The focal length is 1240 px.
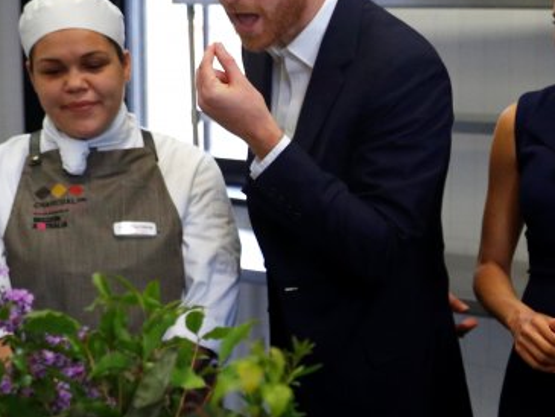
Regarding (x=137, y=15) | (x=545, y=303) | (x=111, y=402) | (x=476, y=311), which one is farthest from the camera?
(x=137, y=15)

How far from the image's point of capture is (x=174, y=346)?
98 cm

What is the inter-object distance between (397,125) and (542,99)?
38cm

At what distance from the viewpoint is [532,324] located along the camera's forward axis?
191 centimetres

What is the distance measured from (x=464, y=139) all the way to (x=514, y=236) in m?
1.63

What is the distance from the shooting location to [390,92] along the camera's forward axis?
5.99ft

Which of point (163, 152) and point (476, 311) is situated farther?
point (476, 311)

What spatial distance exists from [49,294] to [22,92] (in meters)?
2.86

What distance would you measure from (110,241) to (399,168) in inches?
19.7

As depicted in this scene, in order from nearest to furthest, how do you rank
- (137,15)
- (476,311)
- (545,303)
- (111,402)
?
1. (111,402)
2. (545,303)
3. (476,311)
4. (137,15)

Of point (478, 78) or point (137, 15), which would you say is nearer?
point (478, 78)

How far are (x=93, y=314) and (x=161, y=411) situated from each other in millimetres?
1021

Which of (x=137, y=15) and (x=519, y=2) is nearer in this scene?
(x=519, y=2)

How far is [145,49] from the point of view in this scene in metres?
4.73

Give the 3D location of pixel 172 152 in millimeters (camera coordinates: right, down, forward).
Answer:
(-178, -95, 2123)

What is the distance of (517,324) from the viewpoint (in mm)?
1961

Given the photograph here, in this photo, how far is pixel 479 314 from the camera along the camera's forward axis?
3.19 metres

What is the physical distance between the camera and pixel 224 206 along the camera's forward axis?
6.83 feet

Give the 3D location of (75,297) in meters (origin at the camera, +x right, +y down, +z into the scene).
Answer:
(-0.32, 0.14, 1.97)

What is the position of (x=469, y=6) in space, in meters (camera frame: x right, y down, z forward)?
(0.53, -0.55, 3.38)

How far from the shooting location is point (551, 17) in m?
3.47

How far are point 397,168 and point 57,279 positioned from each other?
1.88ft

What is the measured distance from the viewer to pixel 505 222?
6.92 feet
